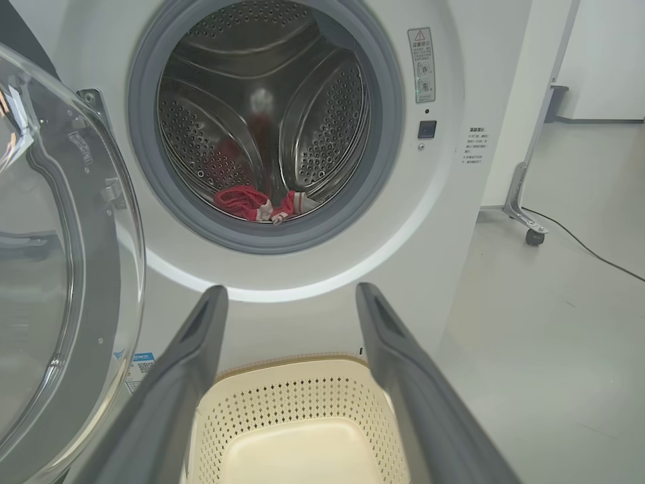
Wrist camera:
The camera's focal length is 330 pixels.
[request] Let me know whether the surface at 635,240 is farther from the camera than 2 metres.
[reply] no
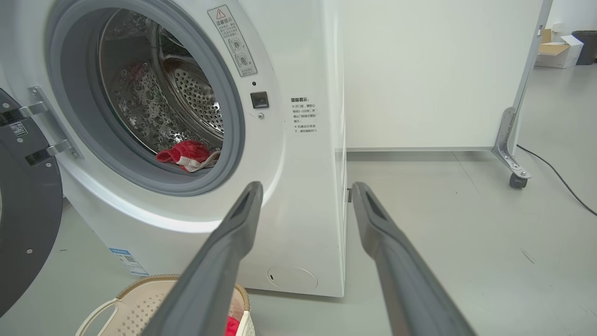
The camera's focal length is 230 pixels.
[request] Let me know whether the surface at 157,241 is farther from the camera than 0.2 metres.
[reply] yes
